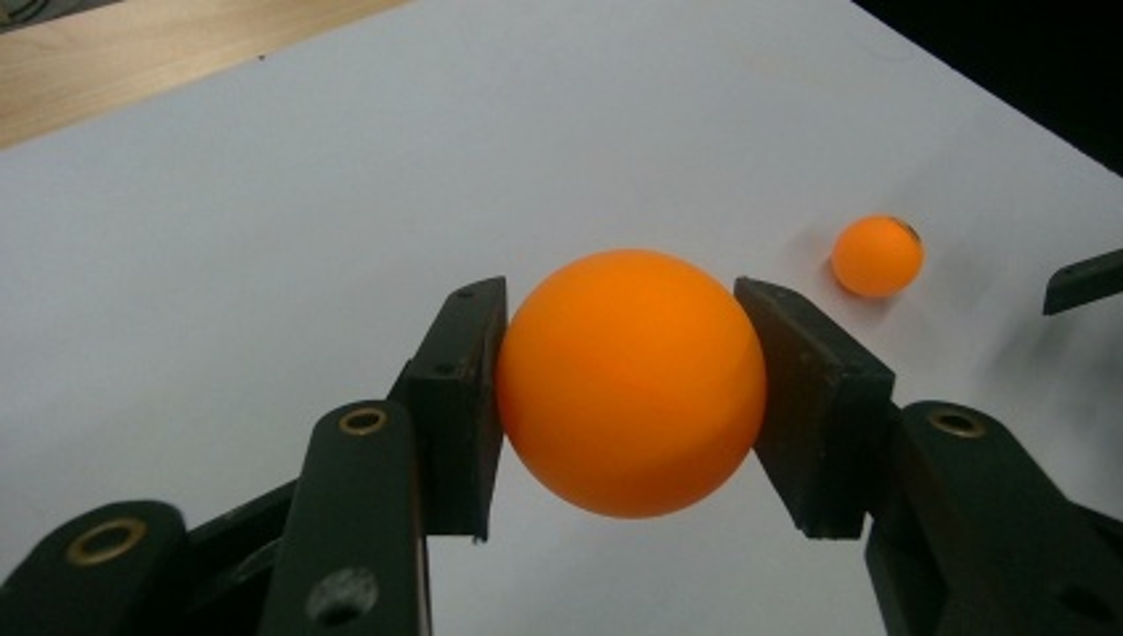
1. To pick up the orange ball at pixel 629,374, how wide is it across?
Width-wise, the orange ball at pixel 629,374 comes in at 41 millimeters.
